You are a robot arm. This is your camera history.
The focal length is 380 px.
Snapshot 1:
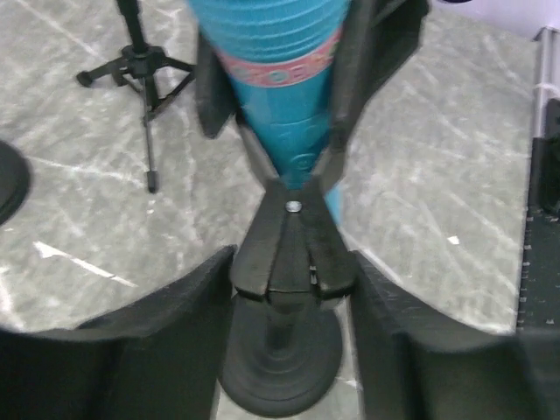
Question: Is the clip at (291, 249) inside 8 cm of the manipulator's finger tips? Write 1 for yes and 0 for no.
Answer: 1

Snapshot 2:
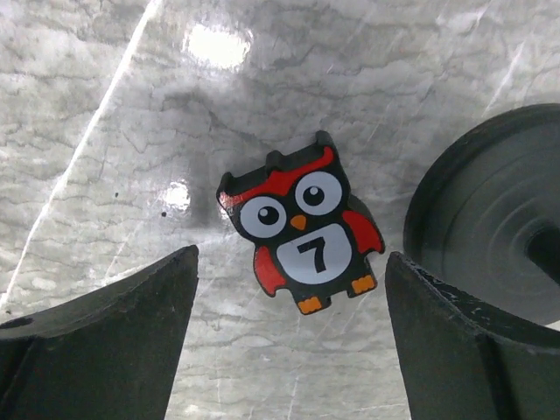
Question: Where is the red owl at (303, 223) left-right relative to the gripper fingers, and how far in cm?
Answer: 0.4 cm right

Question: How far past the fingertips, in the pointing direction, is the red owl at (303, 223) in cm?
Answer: roughly 0.8 cm

